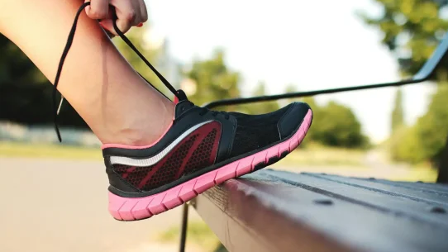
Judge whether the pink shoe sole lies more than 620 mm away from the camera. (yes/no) Yes.
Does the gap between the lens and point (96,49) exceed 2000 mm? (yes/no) No.
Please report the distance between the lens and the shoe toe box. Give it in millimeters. About 901 mm.
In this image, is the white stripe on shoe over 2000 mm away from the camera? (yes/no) No.
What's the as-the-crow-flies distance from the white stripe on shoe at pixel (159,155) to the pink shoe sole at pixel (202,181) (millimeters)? Estimated: 58 mm.
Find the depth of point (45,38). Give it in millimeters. 825 mm, roughly.
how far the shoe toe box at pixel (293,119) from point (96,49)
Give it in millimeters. About 250 mm.
